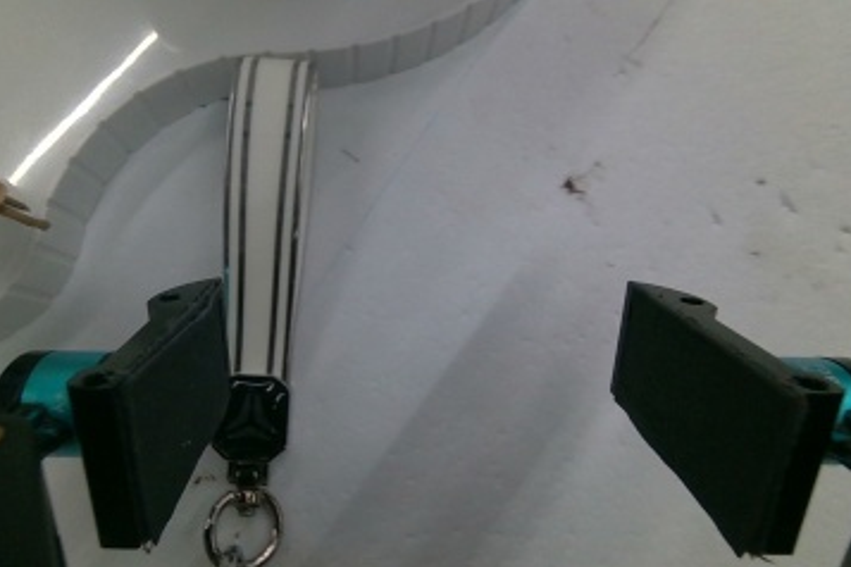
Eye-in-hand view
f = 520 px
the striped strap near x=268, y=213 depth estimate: 114 mm
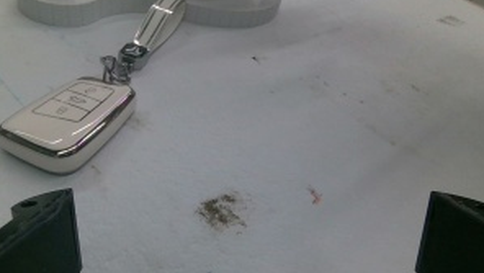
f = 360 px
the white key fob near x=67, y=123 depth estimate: 168 mm
